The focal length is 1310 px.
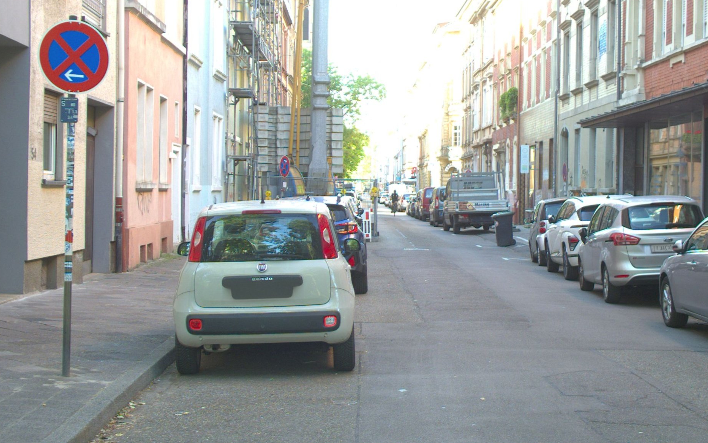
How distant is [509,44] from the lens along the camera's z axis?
242 feet

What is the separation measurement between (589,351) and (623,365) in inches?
39.7

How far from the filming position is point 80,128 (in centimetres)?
1960

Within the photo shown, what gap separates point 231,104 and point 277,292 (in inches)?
1105

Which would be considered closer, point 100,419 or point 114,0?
point 100,419

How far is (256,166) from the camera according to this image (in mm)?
49314

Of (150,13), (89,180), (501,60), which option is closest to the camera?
(89,180)

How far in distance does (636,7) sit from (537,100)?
75.3 ft

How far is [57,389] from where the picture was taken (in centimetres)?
991

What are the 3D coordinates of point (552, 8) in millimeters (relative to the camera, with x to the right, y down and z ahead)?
(8459, -9004, 55770)

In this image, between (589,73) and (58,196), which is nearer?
(58,196)

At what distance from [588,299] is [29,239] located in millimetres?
8436

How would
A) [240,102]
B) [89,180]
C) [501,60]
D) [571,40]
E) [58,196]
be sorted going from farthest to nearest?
1. [501,60]
2. [571,40]
3. [240,102]
4. [89,180]
5. [58,196]

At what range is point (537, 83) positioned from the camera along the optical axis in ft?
201

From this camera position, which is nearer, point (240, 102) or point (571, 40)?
point (240, 102)

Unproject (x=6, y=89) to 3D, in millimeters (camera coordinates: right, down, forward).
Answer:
(-4540, -1718, 17120)

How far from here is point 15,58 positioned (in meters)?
17.1

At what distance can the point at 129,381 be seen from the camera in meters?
10.6

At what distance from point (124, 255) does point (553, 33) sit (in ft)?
116

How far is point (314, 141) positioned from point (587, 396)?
36275mm

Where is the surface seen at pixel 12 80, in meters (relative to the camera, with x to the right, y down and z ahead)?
(-4.46, -1.83, 17.08)

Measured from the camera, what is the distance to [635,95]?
37.3 m

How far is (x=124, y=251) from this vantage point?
23.5 metres
